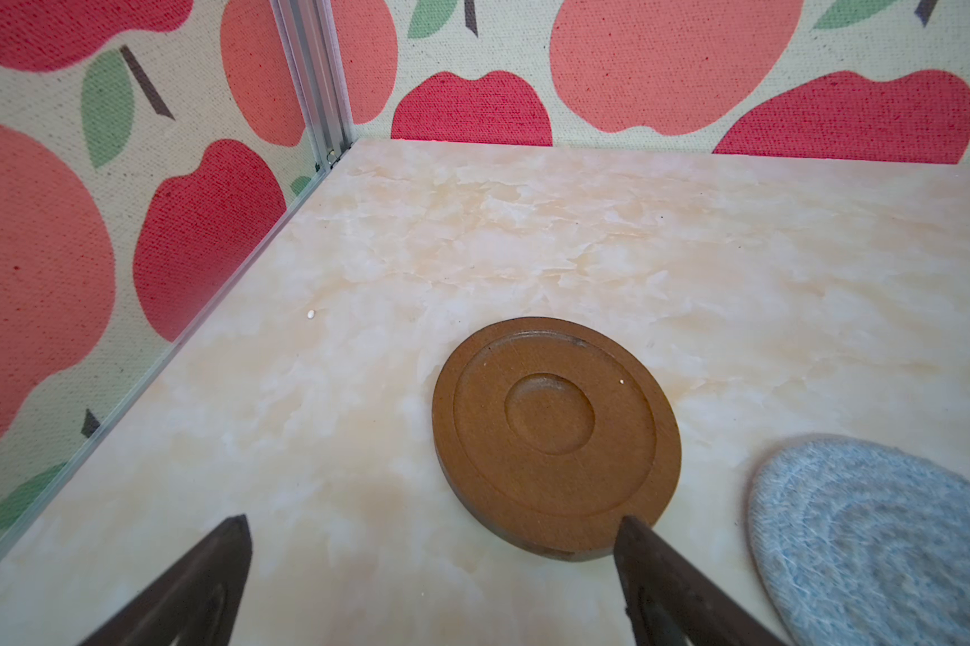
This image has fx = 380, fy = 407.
- gripper advance to level with the grey crocheted round coaster at (862, 548): 2.4 centimeters
- sideways move to the grey crocheted round coaster at (862, 548): Right 15.9 centimeters
